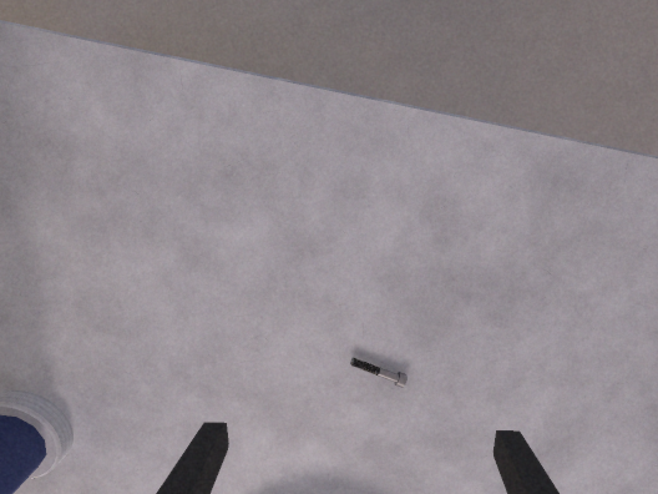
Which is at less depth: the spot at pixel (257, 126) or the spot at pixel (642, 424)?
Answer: the spot at pixel (257, 126)
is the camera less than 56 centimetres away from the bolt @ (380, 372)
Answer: yes
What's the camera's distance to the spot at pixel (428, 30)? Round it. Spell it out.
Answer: one hundred seven centimetres
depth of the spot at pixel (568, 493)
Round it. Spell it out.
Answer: thirty-nine centimetres
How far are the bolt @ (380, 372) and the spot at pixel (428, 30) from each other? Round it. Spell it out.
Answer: one hundred two centimetres
